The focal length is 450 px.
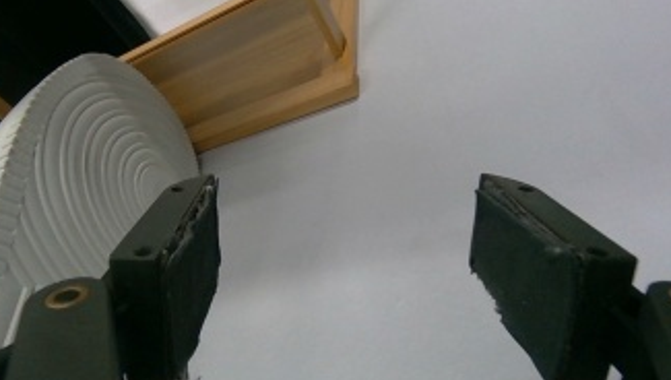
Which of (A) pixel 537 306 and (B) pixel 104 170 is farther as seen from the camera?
(B) pixel 104 170

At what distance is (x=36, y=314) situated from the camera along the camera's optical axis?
0.06m

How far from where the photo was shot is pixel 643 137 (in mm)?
171

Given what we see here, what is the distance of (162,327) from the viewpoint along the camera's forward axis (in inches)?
2.74

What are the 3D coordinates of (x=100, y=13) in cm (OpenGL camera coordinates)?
(-78.4, 58.8, -142.6)

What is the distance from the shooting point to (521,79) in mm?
215

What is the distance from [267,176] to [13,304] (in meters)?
0.14

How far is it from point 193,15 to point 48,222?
189.2 cm

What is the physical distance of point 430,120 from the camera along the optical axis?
225 mm

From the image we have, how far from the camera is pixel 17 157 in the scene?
6.01 inches

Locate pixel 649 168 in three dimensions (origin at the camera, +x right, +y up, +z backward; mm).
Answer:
(109, 8, -163)

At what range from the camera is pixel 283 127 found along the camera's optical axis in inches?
10.88

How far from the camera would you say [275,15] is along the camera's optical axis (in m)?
0.38

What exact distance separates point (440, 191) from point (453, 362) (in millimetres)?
72

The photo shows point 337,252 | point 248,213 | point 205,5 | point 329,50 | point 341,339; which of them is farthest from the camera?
point 205,5

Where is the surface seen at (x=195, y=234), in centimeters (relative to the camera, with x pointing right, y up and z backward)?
(-2.6, -0.8, -8.3)

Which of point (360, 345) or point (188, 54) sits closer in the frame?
point (360, 345)

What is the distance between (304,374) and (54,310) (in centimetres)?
12.3

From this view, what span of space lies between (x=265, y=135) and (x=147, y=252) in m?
0.21

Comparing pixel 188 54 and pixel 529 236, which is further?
pixel 188 54

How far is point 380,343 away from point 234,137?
0.567ft

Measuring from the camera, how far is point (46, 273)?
0.15m

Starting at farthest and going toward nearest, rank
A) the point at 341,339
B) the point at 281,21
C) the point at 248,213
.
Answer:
the point at 281,21 > the point at 248,213 > the point at 341,339
